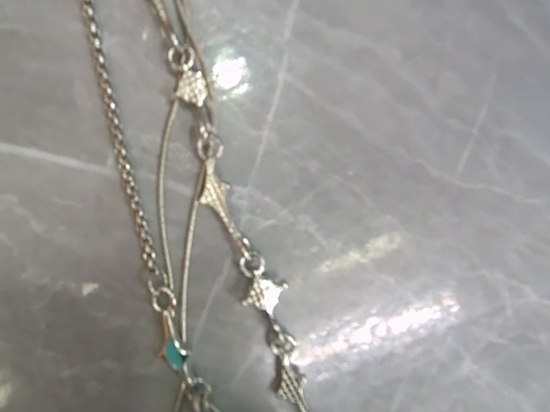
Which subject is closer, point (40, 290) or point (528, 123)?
point (40, 290)

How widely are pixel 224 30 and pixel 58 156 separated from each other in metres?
0.039

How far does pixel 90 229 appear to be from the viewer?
8.9 cm

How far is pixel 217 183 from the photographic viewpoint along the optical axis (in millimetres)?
95

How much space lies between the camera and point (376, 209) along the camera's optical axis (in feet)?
0.341

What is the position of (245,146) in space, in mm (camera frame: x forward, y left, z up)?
(96, 7, 11)

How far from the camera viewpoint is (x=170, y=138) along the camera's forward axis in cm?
9.2

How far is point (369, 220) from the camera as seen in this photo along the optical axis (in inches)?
4.08

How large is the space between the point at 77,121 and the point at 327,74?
0.049 meters

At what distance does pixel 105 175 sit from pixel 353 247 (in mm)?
51

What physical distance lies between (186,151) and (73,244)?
2.7 cm

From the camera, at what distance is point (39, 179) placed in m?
0.085

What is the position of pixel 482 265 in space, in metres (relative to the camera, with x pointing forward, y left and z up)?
(0.111, -0.040, -0.011)

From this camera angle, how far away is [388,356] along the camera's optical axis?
0.106 meters

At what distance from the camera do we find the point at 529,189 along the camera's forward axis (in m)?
0.112

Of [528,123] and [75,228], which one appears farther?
[528,123]

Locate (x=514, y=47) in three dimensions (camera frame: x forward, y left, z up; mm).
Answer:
(109, -45, 29)

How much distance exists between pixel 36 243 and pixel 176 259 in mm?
27

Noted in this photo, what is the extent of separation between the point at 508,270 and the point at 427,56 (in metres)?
0.044

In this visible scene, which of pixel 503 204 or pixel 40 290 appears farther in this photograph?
pixel 503 204

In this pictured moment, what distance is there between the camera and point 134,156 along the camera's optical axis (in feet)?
0.296
